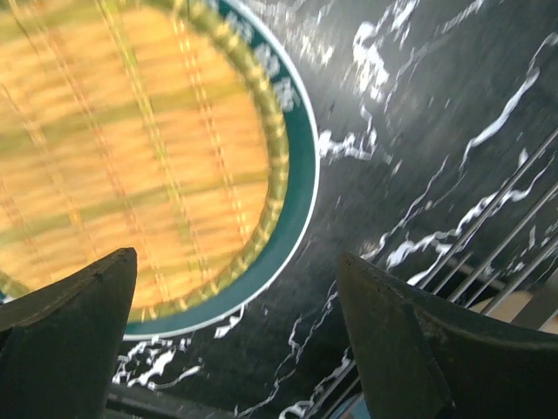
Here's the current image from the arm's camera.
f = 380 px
Q: Pixel (499, 267) is how far from the camera (meters)? Format: JSON
A: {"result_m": 0.288}
Q: distance camera pixel (364, 195)
Use meters. Format: JSON
A: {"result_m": 0.239}
Q: At what distance from the camera does pixel (154, 269) appear (meters)? Format: JSON
A: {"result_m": 0.208}
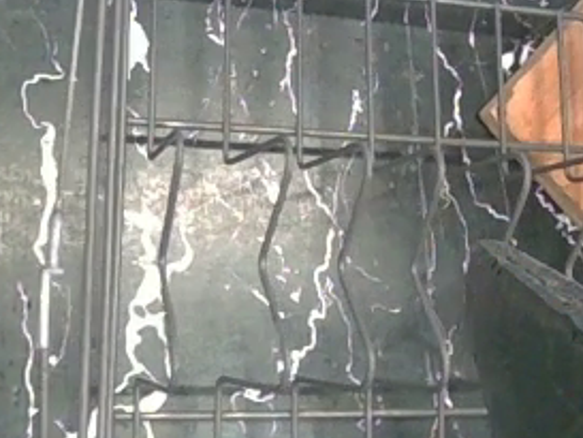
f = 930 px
Q: Pixel (549, 48) is how far from the camera (meters)? Format: JSON
A: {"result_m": 0.428}
Q: distance camera pixel (517, 366)
Use meters. Format: JSON
A: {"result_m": 0.129}
Q: At what distance from the camera does pixel (319, 41) appear (meters)? Format: JSON
A: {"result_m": 0.402}
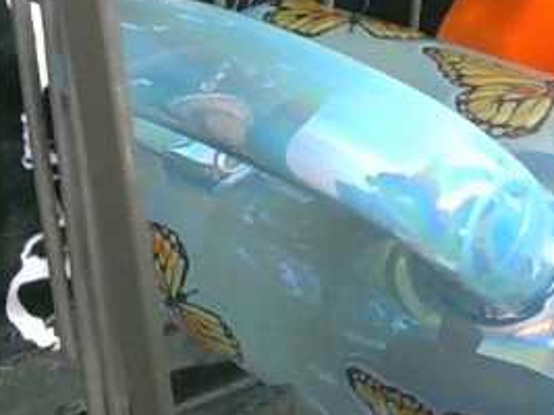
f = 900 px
Q: Pixel (220, 223) is how far from the camera (meters)? Format: JSON
A: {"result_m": 0.173}
Q: distance camera pixel (368, 283)
Use meters. Format: JSON
A: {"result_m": 0.148}
Q: At what distance from the camera does pixel (295, 48) appear (meters)? Format: JSON
A: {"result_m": 0.124}
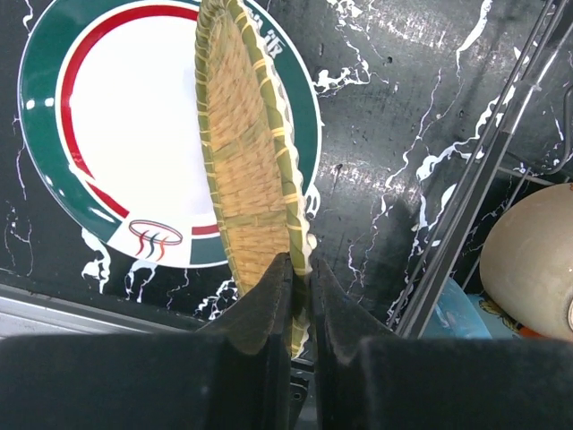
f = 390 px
Q: Pixel (209, 414) is how far from the camera (meters)? Format: JSON
A: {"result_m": 0.033}
Q: distance camera pixel (55, 270)
Use meters. Format: JSON
A: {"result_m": 0.340}
Q: At what distance from the camera does pixel (422, 39) appear (meters)? Format: JSON
A: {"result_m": 0.250}
